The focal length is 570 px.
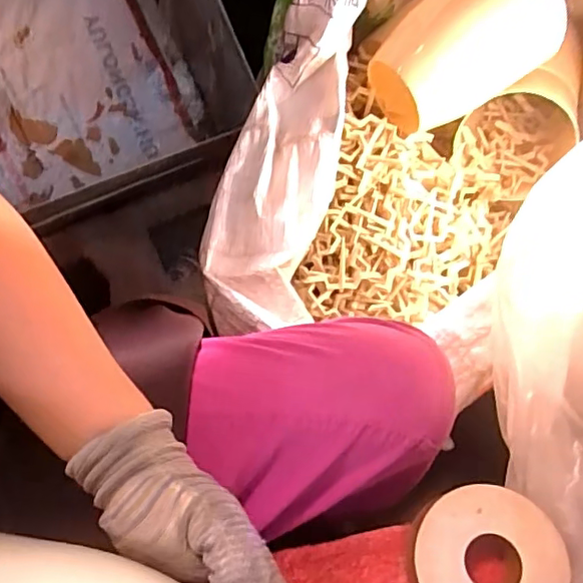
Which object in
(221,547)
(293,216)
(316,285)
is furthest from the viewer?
(316,285)

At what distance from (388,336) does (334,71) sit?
0.387 metres

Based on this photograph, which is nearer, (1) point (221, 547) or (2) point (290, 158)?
(1) point (221, 547)

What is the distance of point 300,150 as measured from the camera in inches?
25.14

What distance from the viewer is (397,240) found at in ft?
2.237

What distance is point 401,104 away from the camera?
0.717m

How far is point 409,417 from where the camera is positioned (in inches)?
14.23

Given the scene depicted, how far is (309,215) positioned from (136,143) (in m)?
0.323

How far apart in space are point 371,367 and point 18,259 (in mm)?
222

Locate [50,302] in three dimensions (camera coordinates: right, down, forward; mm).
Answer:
(-134, 6, 307)

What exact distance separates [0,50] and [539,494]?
81.2 centimetres

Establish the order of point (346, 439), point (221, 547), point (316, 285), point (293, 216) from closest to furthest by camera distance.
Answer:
point (221, 547)
point (346, 439)
point (293, 216)
point (316, 285)

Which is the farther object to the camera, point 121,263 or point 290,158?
point 121,263

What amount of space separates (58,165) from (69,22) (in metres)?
0.200

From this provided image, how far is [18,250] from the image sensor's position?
30.3 centimetres

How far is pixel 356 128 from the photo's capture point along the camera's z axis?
702mm

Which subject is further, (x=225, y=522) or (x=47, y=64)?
(x=47, y=64)

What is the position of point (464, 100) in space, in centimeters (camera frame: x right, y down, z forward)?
(19.7, -21.7, 68.2)

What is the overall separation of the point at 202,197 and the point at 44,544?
21.73 inches

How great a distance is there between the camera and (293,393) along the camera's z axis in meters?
0.360

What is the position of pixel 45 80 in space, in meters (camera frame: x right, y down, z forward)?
(-0.335, -0.285, 0.773)

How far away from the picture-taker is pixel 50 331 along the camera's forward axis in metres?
0.299

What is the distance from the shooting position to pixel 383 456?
1.196 feet
